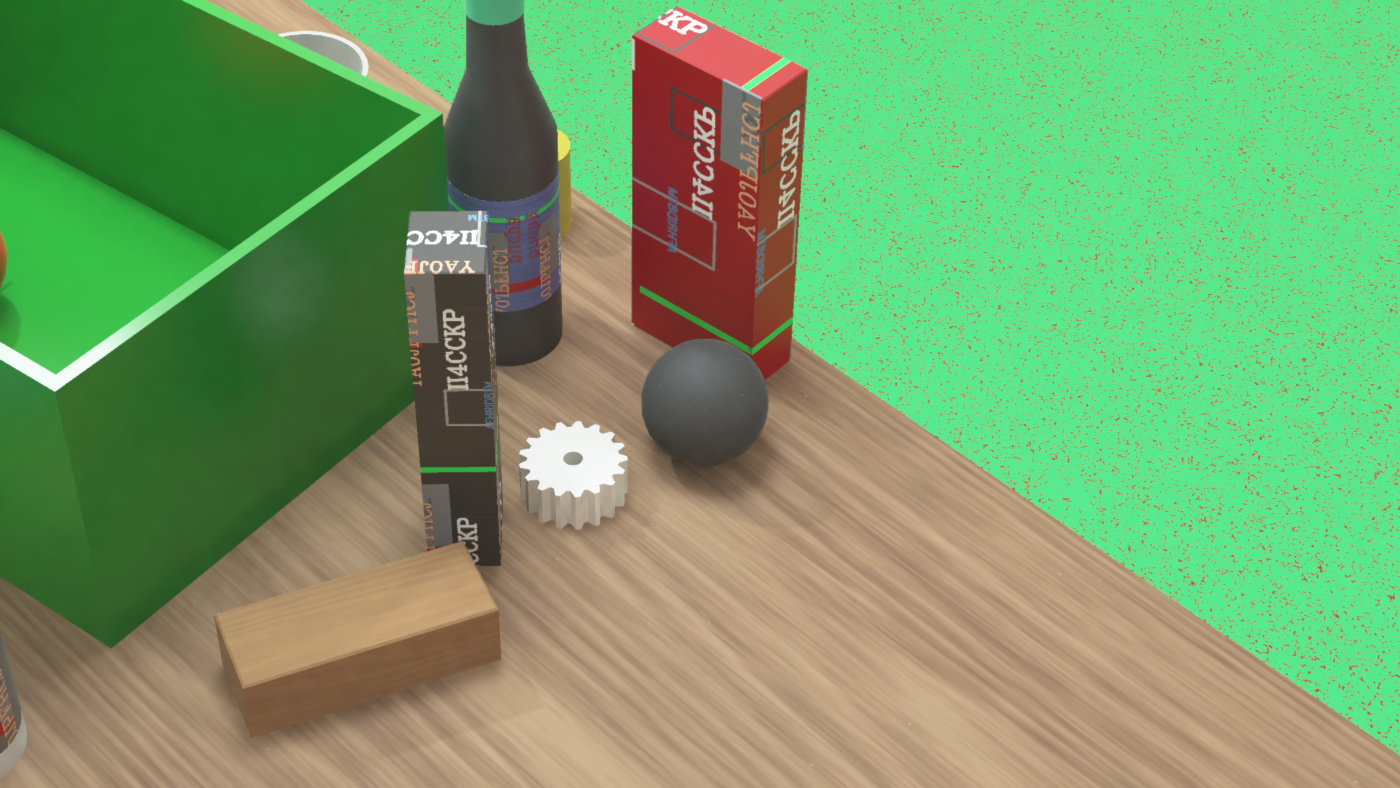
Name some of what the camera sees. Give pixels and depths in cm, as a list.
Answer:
- gear [573, 475]: 123.2 cm
- box [715, 187]: 124.2 cm

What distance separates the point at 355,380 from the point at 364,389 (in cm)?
1.2

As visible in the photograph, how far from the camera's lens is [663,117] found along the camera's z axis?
1240mm

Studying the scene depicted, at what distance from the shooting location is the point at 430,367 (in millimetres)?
1123

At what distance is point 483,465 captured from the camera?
116.8 centimetres

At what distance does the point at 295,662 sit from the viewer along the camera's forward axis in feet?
3.669

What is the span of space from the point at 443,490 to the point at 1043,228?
1605mm

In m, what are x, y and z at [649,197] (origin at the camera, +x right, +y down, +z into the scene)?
(-0.027, -0.105, 1.283)

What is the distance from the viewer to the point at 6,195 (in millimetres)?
1425

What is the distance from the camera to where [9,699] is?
3.603 ft

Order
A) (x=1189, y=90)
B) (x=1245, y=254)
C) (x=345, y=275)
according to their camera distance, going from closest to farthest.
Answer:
(x=345, y=275) < (x=1245, y=254) < (x=1189, y=90)

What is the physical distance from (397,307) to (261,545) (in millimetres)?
141

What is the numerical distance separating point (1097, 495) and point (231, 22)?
131.2cm

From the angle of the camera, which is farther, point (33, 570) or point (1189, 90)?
point (1189, 90)

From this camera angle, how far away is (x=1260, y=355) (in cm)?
253.3

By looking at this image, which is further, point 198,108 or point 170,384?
point 198,108

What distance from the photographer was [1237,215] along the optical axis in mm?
2707

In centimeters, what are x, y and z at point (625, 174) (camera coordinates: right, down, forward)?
(-8.5, -24.9, 274.0)
